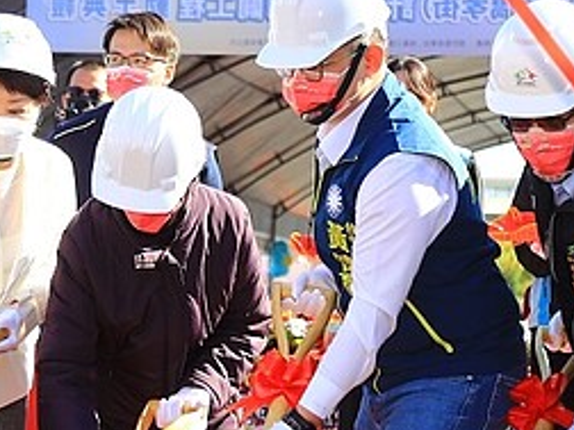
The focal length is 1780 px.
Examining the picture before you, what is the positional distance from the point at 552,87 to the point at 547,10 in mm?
260

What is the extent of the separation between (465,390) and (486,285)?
22cm

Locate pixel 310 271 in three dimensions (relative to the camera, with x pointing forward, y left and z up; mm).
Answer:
(4232, -56, -135)

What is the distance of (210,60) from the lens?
53.4ft

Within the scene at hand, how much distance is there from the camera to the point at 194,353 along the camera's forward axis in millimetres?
4015

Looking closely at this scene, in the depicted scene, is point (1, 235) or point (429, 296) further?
point (1, 235)

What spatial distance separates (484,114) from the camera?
23540 millimetres

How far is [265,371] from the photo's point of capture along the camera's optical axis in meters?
3.72

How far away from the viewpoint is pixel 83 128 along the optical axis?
5.50 meters

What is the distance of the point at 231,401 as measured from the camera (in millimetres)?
3987

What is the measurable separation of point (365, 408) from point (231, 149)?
16226mm

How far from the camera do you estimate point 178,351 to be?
3.98 m

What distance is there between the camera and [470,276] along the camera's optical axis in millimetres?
3515

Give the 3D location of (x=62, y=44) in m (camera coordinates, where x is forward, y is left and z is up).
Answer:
(10.42, 1.33, 1.01)

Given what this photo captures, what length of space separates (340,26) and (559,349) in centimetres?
147

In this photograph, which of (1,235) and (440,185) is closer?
(440,185)

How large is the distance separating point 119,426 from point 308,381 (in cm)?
58

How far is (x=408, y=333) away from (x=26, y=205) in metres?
1.07

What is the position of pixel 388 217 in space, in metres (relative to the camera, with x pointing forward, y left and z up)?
(3.36, -0.19, 0.00)

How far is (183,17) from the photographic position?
34.8ft
